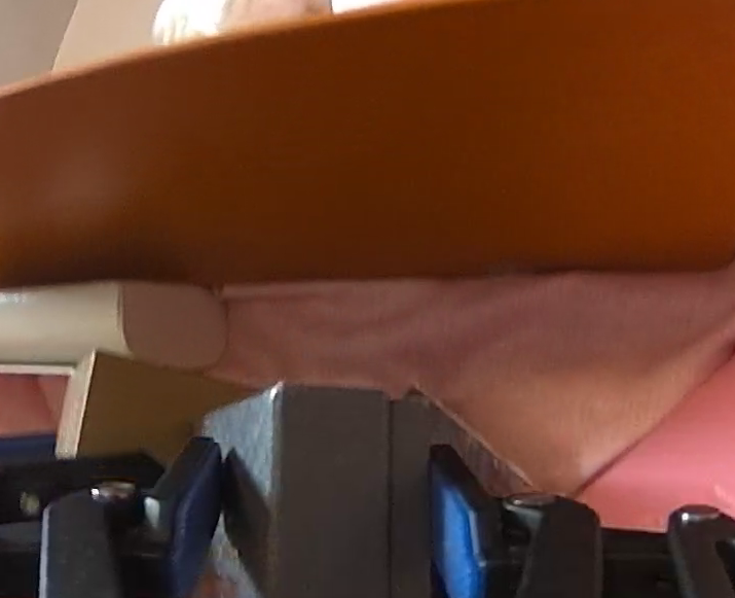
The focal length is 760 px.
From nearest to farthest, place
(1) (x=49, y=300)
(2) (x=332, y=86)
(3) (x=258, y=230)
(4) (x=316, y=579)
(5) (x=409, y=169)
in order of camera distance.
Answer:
(4) (x=316, y=579) < (2) (x=332, y=86) < (5) (x=409, y=169) < (3) (x=258, y=230) < (1) (x=49, y=300)

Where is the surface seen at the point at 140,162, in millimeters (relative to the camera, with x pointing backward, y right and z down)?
(-182, -56, -34)

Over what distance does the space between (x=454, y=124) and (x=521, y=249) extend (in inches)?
2.40

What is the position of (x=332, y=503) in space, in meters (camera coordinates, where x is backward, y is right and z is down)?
(-0.118, -0.005, 0.032)

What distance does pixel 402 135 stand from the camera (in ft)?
0.520

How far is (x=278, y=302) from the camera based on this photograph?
0.257m

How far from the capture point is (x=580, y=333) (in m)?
0.206

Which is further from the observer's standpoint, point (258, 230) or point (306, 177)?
point (258, 230)

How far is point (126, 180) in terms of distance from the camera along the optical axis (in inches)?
7.58

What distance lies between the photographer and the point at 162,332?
24.0cm

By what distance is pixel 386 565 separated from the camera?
116mm

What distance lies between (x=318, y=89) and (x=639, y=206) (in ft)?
0.267

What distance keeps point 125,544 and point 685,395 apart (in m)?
0.147

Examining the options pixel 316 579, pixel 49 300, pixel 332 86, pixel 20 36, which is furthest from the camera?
pixel 20 36

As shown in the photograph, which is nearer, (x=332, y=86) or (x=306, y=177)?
(x=332, y=86)

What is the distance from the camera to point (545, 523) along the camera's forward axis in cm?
9.1

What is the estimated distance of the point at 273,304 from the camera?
258mm

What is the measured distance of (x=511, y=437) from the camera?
204 millimetres

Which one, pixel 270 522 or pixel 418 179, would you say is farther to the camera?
pixel 418 179

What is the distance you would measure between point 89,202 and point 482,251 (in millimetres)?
111

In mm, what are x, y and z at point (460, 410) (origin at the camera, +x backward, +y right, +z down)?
(-214, 26, 31)

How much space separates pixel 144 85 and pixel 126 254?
0.105m

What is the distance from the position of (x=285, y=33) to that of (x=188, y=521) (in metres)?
0.084
